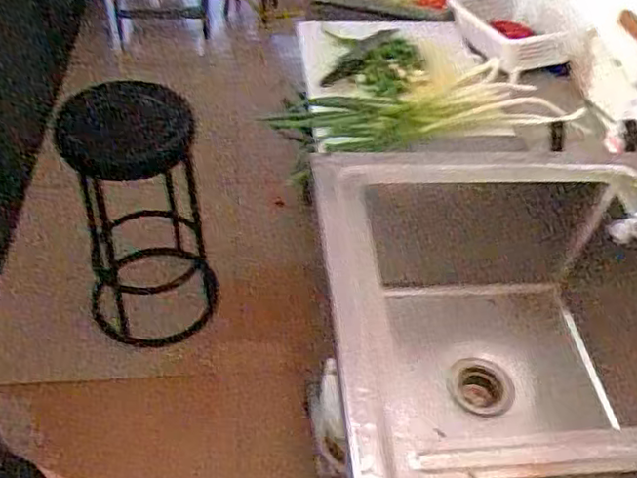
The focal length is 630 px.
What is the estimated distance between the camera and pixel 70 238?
5.706 feet

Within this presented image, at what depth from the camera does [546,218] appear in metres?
1.128

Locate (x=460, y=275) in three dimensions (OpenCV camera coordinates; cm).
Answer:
(27.7, 7.1, 122.3)

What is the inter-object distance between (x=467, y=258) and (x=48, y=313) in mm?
1225

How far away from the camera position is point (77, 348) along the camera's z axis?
1817 millimetres

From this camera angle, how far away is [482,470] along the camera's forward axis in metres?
0.722

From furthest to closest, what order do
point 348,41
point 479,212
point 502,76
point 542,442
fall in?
point 348,41 > point 502,76 > point 479,212 > point 542,442

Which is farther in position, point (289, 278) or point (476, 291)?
point (289, 278)

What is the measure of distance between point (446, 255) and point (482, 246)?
2.71 inches

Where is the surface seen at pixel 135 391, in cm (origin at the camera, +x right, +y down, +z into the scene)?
(-52.4, 43.6, 179.7)

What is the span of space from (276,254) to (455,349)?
2.053 ft

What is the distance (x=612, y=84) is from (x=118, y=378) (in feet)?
4.799

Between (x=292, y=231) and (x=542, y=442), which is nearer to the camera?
(x=542, y=442)

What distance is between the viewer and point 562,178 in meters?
1.081

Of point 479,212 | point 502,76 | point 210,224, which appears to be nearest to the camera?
point 479,212

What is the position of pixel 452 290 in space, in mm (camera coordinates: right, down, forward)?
(262, 100, 1234)

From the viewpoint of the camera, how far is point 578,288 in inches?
45.07

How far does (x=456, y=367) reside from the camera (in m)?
1.166

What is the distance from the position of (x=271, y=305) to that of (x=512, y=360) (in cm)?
76.0

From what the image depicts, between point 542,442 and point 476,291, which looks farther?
point 476,291

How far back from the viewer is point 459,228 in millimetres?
1159

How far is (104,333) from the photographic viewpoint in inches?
71.33

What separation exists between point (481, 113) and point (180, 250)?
0.988m
